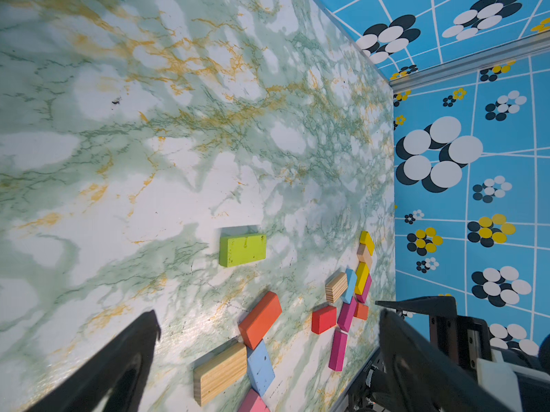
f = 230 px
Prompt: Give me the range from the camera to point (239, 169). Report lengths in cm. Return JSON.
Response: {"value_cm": 27.9}

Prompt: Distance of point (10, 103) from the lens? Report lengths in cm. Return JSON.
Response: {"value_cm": 13.6}

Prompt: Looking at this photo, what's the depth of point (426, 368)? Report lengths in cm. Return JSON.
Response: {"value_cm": 7.3}

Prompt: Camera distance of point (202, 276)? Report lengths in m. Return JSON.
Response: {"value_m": 0.245}

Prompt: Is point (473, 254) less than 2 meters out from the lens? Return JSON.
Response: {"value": true}

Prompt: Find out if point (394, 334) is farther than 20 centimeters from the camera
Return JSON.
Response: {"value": false}

